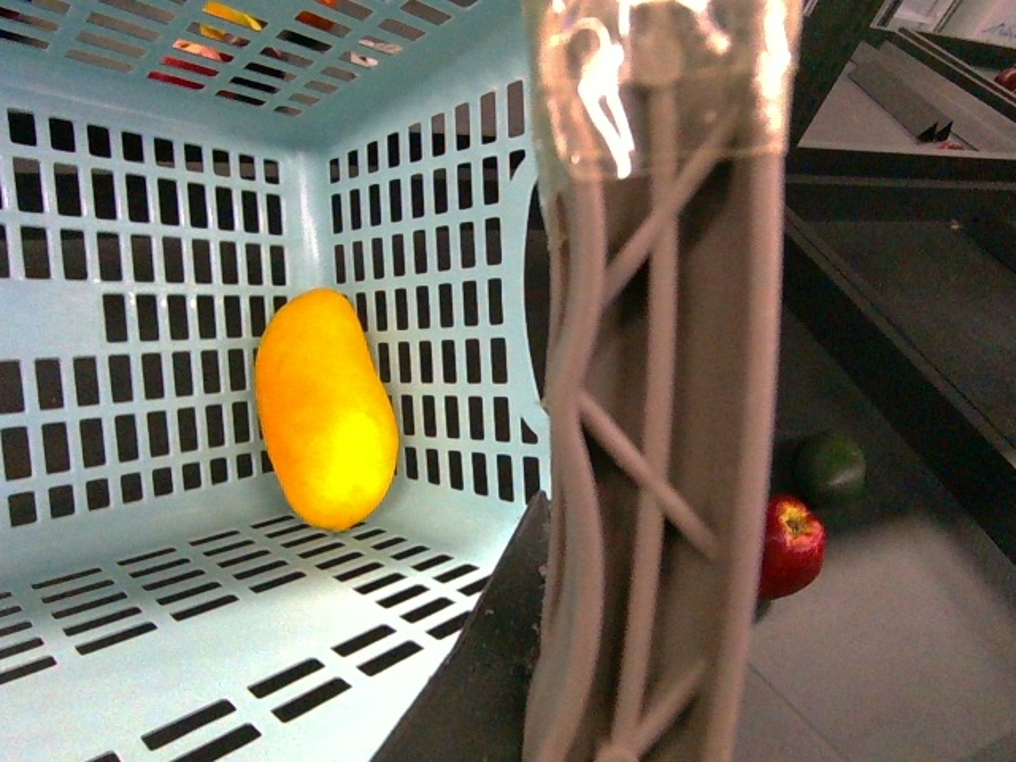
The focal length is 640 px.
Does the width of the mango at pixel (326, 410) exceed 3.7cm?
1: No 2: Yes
2
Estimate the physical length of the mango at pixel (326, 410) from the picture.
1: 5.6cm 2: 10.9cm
2
